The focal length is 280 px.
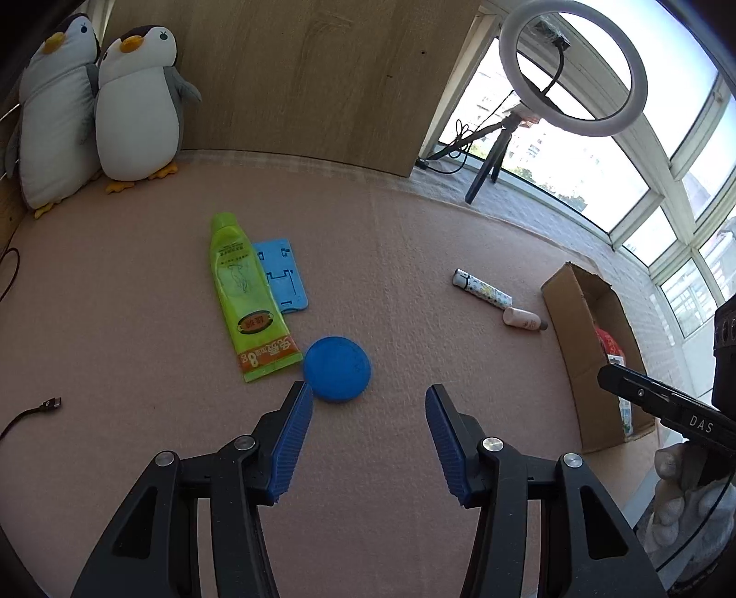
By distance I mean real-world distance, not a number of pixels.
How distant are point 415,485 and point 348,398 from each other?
85 millimetres

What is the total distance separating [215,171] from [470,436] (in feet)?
1.283

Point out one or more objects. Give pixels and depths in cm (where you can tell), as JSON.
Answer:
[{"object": "green tube", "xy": [244, 295], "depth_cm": 20.9}, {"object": "blue round lid", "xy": [337, 369], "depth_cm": 20.1}, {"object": "blue flat holder", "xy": [281, 276], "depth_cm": 23.7}, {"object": "wooden board", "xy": [295, 74]}, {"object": "tripod", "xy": [571, 65]}]

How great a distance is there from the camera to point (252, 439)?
7.6 cm

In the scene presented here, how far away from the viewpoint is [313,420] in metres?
0.189

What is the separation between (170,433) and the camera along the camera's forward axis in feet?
0.481

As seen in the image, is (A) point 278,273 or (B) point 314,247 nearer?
(A) point 278,273

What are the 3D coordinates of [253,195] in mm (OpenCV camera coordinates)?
(-136, -139, 291)

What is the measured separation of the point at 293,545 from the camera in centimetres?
13.4

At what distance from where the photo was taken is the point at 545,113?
316 mm

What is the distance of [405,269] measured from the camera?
298mm

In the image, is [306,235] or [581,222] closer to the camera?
[306,235]

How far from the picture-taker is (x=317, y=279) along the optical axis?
10.07 inches

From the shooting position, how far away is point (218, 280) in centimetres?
20.9

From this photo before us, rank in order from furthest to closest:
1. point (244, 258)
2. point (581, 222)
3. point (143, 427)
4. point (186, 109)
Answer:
point (581, 222), point (186, 109), point (244, 258), point (143, 427)

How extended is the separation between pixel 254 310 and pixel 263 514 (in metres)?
0.149

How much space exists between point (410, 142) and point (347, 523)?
1.539 feet

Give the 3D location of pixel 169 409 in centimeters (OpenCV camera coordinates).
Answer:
(-14.1, 6.7, 15.5)
